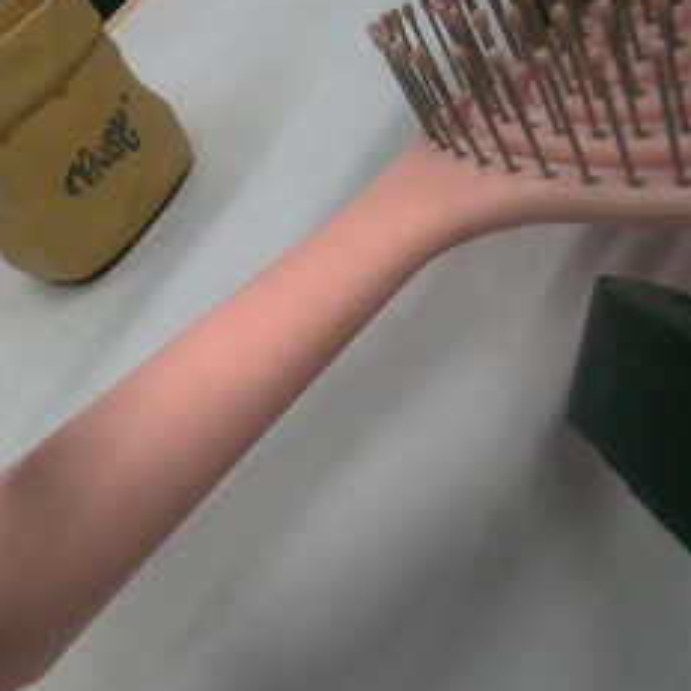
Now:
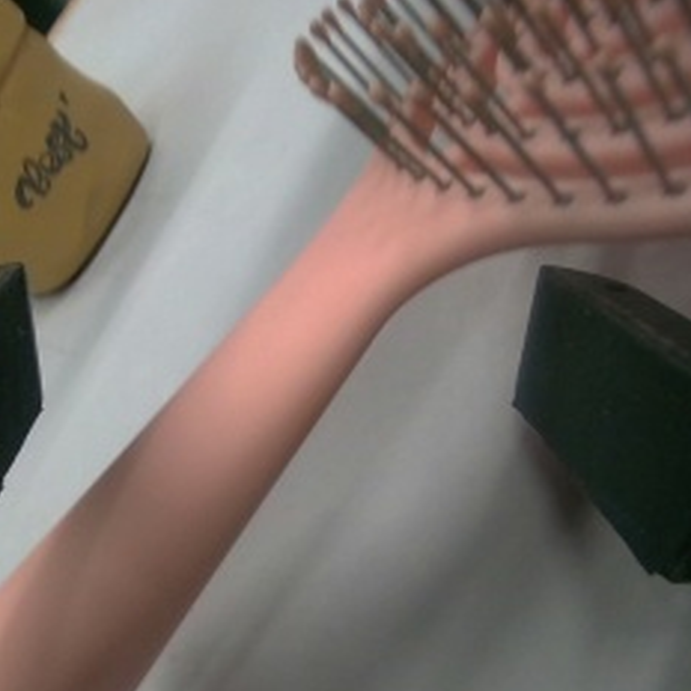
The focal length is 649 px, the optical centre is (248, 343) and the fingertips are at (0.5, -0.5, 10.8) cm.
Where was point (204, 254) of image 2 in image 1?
[244, 262]
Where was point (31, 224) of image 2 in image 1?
[75, 212]
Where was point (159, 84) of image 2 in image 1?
[206, 105]
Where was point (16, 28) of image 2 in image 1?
[93, 26]
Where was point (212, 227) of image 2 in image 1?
[255, 238]
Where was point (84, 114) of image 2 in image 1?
[140, 117]
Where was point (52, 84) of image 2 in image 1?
[116, 84]
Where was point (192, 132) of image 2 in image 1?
[237, 152]
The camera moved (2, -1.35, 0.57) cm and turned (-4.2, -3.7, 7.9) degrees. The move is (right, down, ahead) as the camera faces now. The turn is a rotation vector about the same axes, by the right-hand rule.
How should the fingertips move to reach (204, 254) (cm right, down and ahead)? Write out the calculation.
Match in image 1: (244, 262)
Lens distortion: small
Without the rotation = (244, 262) rotated by (4.2, 3.7, -7.9) degrees = (271, 212)
Shift in x = 271 - 204 = 67 px
Pixels from centre = 271 - 248 = 23 px
Depth = (focal length · move right - pixels from centre · move ahead) / shift = (649 · 2 - 23 · 0.57) / 67 = (1298 - 13.11) / 67 = 1284.89 / 67 = 19.2 cm
Right of the camera = (x - centre x) · depth / focal length = (204 - 248) · 19.2 / 649 = -1.3 cm
Down from the camera = (y - centre y) · depth / focal length = (254 - 343) · 19.2 / 649 = -2.6 cm
Offset = (right, down, depth) - fingertips = (-1.3, -2.6, 19.2) - (0.5, -0.5, 10.8) = (-1.8, -2.1, 8.4) cm
Between the fingers? no
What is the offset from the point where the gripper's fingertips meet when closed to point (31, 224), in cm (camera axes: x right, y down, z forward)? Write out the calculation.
Match in image 1: (75, 212)
Lens distortion: small
Without the rotation = (75, 212) rotated by (4.2, 3.7, -7.9) degrees = (97, 187)
Shift in x = 97 - 31 = 66 px
Pixels from centre = 97 - 248 = -151 px
Depth = (focal length · move right - pixels from centre · move ahead) / shift = (649 · 2 - (-151) · 0.57) / 66 = (1298 - (-86.07)) / 66 = 1384.07 / 66 = 21.0 cm
Right of the camera = (x - centre x) · depth / focal length = (31 - 248) · 21.0 / 649 = -7.0 cm
Down from the camera = (y - centre y) · depth / focal length = (224 - 343) · 21.0 / 649 = -3.9 cm
Offset = (right, down, depth) - fingertips = (-7.0, -3.9, 21.0) - (0.5, -0.5, 10.8) = (-7.5, -3.4, 10.2) cm
Between the fingers? no
